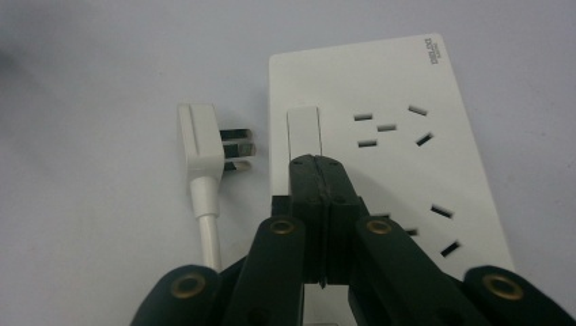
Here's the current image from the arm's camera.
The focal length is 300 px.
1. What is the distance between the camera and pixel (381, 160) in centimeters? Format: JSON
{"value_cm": 12.1}
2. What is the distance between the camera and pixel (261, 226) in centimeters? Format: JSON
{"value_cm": 7.2}
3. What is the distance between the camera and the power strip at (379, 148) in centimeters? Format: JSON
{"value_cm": 12.3}
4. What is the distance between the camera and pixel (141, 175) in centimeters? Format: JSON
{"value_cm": 16.3}
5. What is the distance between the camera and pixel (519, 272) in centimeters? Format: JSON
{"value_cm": 12.1}
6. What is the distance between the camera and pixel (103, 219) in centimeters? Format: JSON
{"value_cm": 15.7}
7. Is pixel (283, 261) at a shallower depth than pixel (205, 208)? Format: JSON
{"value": true}
